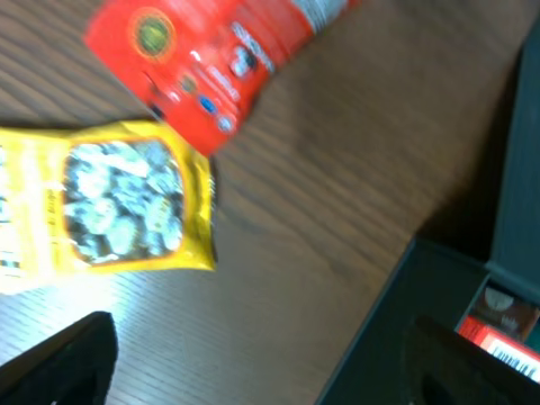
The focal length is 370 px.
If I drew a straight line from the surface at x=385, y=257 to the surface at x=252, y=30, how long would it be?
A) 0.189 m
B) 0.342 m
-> A
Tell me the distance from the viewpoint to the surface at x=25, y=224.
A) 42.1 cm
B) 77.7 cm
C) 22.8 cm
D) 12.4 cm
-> C
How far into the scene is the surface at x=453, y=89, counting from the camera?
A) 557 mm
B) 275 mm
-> B
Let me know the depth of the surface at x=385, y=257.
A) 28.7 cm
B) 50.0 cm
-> A
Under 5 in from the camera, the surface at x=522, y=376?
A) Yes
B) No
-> A
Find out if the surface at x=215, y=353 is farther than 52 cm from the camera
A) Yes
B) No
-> B
